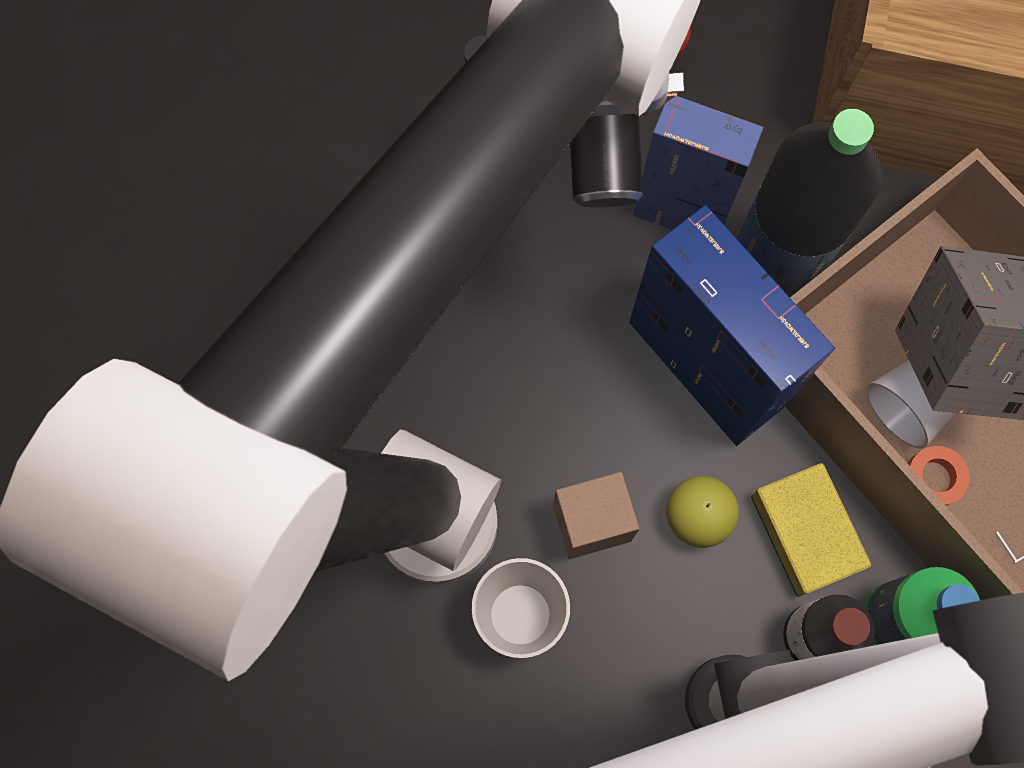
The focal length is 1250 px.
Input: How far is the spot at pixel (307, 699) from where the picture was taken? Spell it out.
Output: One hundred thirteen centimetres.
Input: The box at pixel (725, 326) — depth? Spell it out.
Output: One hundred centimetres.
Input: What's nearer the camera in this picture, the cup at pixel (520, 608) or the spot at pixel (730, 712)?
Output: The spot at pixel (730, 712).
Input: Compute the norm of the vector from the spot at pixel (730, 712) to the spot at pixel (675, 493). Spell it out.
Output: Twenty-three centimetres.
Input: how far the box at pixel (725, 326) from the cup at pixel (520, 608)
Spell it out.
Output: Thirty-three centimetres.
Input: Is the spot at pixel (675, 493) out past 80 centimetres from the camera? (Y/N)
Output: Y.
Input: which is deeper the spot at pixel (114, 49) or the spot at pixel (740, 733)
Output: The spot at pixel (114, 49).
